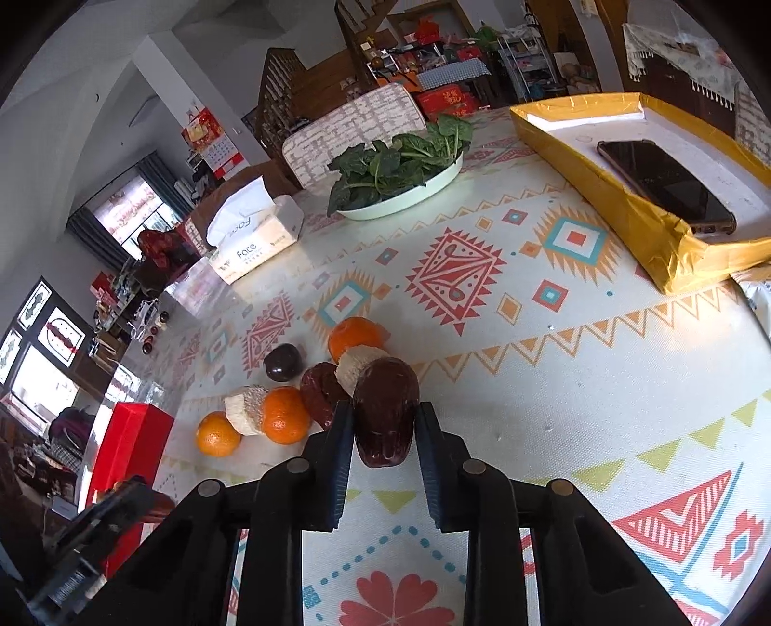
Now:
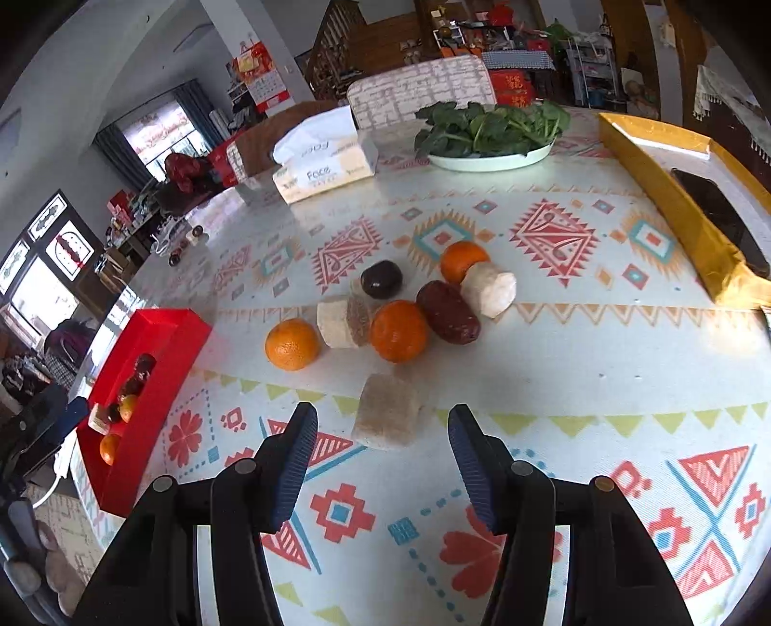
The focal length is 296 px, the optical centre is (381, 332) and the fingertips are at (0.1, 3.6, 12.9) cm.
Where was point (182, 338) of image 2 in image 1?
[148, 430]
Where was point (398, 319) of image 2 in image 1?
[279, 407]
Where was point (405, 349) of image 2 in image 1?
[290, 433]
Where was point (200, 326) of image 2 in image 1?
[163, 417]
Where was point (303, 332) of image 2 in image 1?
[222, 424]
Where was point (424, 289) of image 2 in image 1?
[309, 372]
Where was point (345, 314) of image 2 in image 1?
[244, 407]
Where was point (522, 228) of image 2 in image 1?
[419, 272]
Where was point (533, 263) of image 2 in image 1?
[426, 313]
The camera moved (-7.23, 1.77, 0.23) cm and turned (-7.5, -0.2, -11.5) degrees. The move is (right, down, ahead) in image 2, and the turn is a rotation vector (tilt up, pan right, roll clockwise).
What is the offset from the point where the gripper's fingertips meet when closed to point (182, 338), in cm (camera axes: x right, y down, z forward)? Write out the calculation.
In image 1: (148, 430)
Lens distortion: too large to triangulate
Estimated depth ~ 24.5 cm
Right of the camera ~ -19.6 cm
Down from the camera ~ 0.6 cm
Offset = (right, down, depth) - fingertips = (-19.6, 0.6, 24.5) - (0.1, 3.6, 12.9) = (-19.7, -3.0, 11.6) cm
Is that point where the fingertips would close? no
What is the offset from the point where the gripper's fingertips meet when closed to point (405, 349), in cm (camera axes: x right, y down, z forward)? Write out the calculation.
In image 1: (290, 433)
Lens distortion: too large to triangulate
Estimated depth ~ 15.7 cm
Right of the camera = (x - centre x) * depth / focal length = (405 - 381) * 15.7 / 296 = 1.3 cm
Down from the camera = (y - centre y) * depth / focal length = (349 - 332) * 15.7 / 296 = 0.9 cm
Offset = (right, down, depth) - fingertips = (1.3, 0.9, 15.7) - (0.1, 3.6, 12.9) = (1.2, -2.7, 2.8) cm
Is that point where the fingertips would close? no
